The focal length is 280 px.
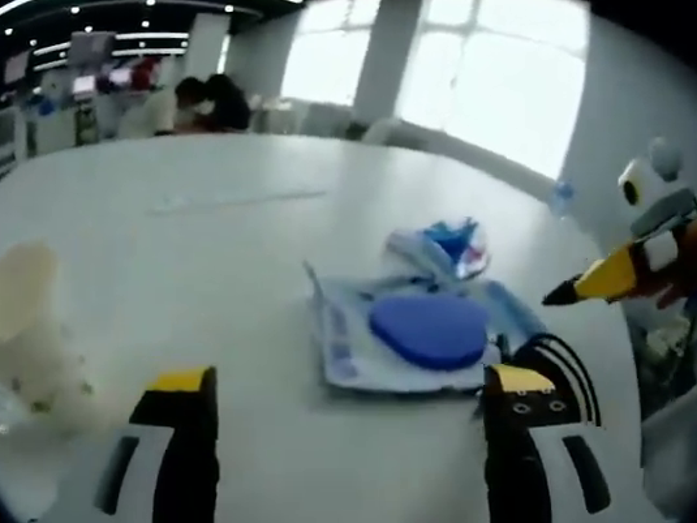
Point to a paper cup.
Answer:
[9, 322]

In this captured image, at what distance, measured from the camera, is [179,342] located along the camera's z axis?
0.148m

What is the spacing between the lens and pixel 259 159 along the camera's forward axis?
1.861 ft

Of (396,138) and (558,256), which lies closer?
(558,256)

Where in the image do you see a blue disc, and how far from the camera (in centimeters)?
(429,330), 19.8 centimeters

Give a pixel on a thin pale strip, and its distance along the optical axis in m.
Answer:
(240,200), 0.356 m

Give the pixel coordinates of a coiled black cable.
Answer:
(576,374)

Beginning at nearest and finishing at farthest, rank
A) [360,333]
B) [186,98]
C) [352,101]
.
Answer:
1. [360,333]
2. [186,98]
3. [352,101]

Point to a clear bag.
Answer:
(340, 338)

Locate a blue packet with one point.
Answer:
[448,244]

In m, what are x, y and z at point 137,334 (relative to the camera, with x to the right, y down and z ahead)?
(-0.139, 0.049, 0.139)

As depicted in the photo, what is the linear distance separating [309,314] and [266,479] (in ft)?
0.409

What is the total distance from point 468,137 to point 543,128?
0.712m

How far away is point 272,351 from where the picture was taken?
0.166 meters

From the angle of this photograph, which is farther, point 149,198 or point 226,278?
point 149,198

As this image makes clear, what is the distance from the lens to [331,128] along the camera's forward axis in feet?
7.426

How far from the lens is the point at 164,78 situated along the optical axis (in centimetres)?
349.6

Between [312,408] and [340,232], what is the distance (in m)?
0.231

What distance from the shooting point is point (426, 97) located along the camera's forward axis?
2272mm

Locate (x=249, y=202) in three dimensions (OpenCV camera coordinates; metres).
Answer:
(-0.135, -0.079, 0.355)

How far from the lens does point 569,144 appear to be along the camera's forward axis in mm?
1488

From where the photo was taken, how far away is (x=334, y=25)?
107.63 inches

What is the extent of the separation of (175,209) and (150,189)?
9.4 centimetres
